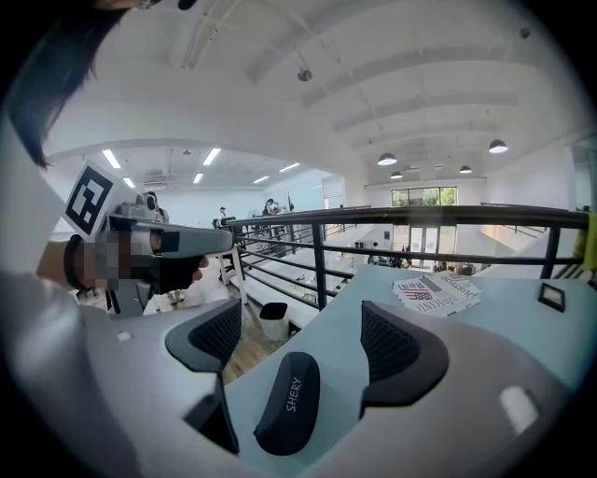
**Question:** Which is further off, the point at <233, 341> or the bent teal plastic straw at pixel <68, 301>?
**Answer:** not found

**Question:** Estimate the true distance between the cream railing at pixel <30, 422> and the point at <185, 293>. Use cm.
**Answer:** cream railing not visible

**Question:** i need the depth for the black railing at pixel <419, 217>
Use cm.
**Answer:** 51

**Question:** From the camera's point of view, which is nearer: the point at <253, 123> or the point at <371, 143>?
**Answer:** point at <253, 123>

